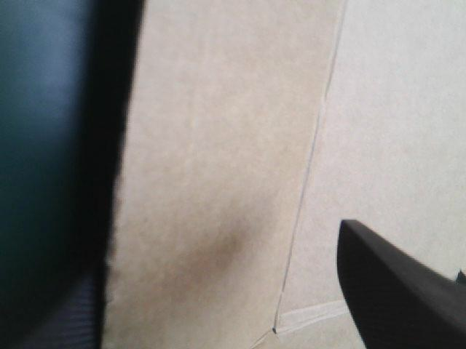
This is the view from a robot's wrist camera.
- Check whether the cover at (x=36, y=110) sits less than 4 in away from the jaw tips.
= yes
